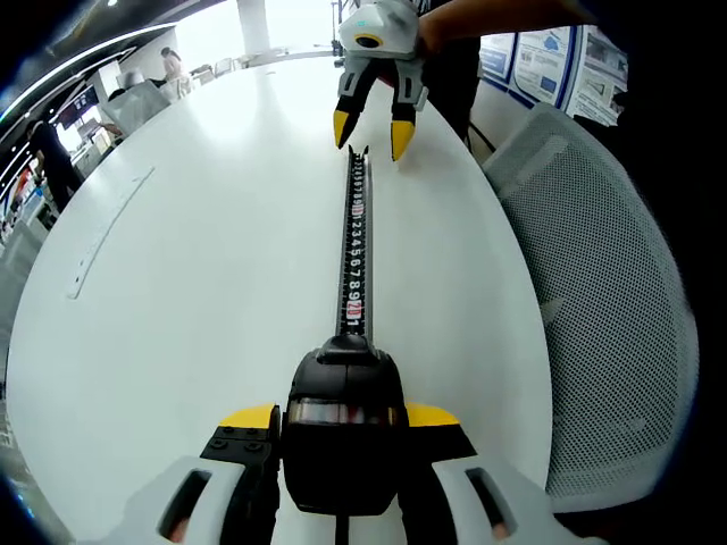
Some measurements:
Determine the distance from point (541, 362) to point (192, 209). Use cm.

That's roughly 41.3 cm.

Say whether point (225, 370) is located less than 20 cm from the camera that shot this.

Yes.

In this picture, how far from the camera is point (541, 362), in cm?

Roughly 15.3 cm.

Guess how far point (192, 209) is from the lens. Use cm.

24.7 cm.

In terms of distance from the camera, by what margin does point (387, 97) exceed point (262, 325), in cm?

27.6 cm.

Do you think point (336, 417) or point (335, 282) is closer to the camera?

point (336, 417)

